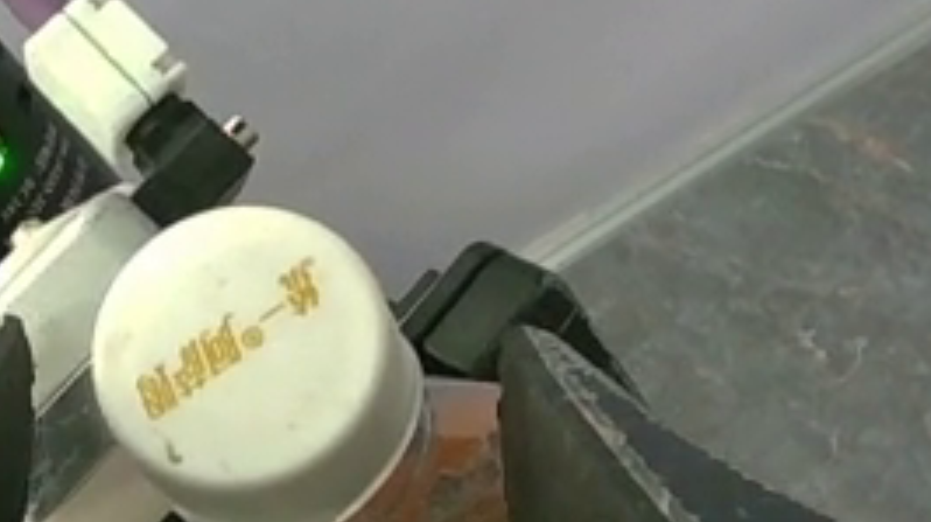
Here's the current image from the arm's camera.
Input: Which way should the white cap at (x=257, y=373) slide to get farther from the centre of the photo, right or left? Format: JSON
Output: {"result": "left"}
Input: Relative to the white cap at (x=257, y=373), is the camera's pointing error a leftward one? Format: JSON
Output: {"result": "no"}
